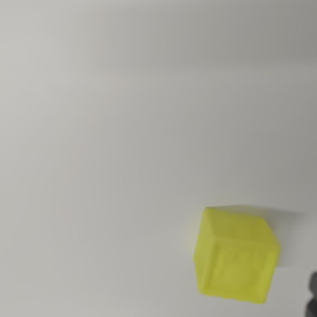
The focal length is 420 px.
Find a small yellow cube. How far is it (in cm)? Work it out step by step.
Position in the image: (237, 255)
Edges: (227, 298), (245, 212)
Span in the image = sqrt((245 - 227)^2 + (298 - 212)^2) = 88 px
Physical span: about 7.6 cm
Distance = focal length * physical span / span in the image = 420 * 7.6 / 88 = 36.3 cm
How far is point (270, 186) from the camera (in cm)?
37.0
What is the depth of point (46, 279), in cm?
40.5
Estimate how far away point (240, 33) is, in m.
0.327
